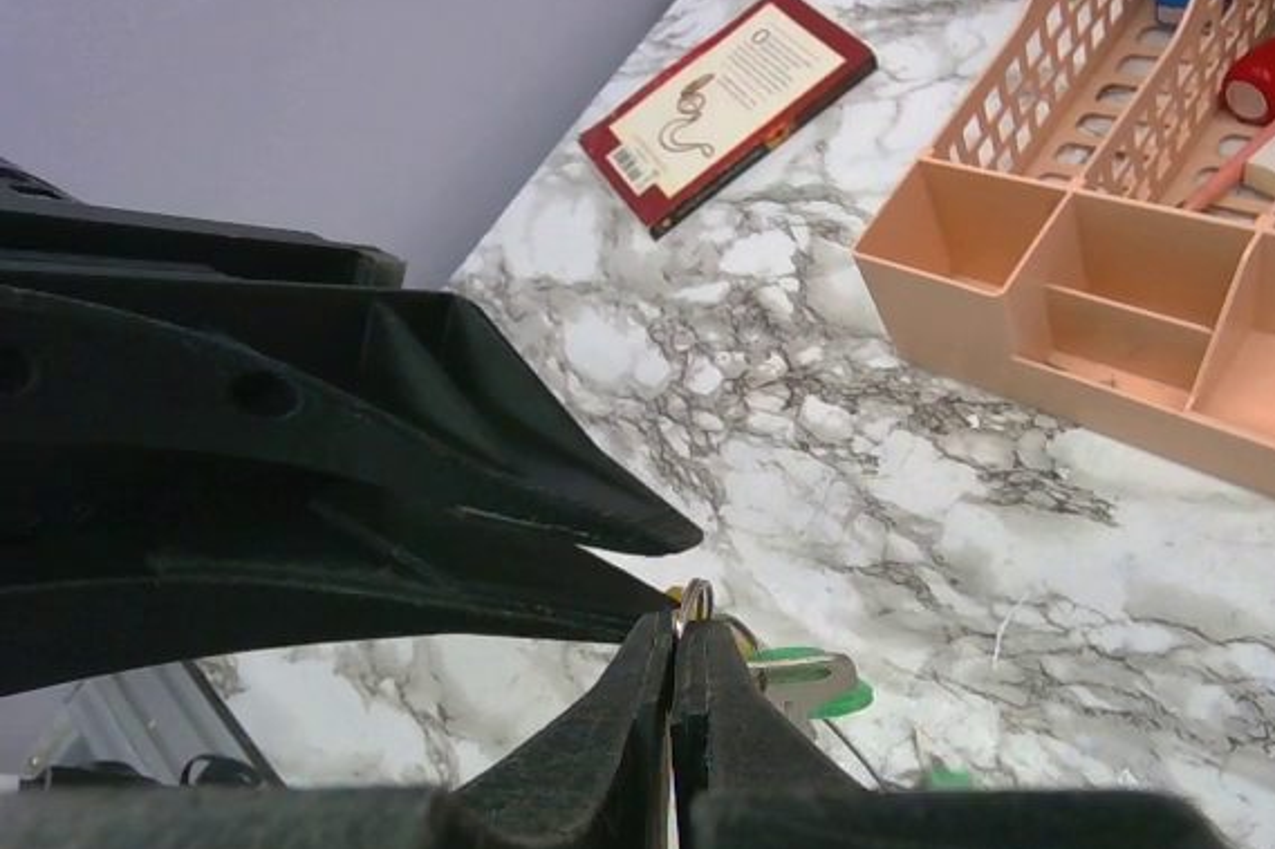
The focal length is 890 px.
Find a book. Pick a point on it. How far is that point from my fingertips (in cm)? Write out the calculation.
Where the fingertips would meet: at (680, 634), depth: about 14.9 cm
Book: at (754, 84), depth: about 63.8 cm
Forward = object depth - fingertip depth = 63.8 - 14.9 = 48.9 cm
Right of the fingertips: about 3.1 cm
Down from the fingertips: about -34.0 cm
Distance = sqrt(forward^2 + right^2 + down^2) = sqrt(48.9^2 + 3.1^2 + (-34.0)^2) = 59.6 cm
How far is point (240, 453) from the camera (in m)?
0.137
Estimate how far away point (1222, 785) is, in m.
0.344
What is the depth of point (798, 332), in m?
0.538
